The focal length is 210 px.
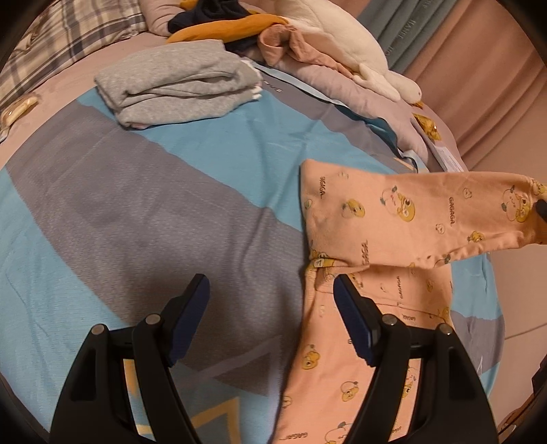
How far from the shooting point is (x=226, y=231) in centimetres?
18.9

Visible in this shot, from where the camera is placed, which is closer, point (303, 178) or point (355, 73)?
point (303, 178)

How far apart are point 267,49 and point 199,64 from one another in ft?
0.93

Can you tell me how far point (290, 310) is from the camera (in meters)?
0.17

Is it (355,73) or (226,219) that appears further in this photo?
(355,73)

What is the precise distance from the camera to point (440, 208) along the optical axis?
16.8cm

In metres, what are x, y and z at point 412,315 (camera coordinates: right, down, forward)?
(0.190, 0.126, 0.222)

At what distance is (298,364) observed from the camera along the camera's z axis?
144 mm

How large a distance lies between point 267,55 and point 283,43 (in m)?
0.05

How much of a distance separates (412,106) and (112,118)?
1159mm

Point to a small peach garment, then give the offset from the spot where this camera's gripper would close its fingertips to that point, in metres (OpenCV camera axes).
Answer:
(393, 222), offset (0.121, -0.036, 0.059)

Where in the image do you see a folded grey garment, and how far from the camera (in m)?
(177, 81), 0.215 m

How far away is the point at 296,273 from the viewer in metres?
0.20

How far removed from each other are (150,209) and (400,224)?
0.803 ft

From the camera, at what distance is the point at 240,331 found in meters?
0.15

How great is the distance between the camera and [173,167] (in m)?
0.20

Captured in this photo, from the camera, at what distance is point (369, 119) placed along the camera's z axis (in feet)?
1.42

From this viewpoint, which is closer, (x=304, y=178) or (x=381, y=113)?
(x=304, y=178)

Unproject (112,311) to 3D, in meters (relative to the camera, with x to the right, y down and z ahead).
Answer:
(-0.123, 0.067, 0.114)
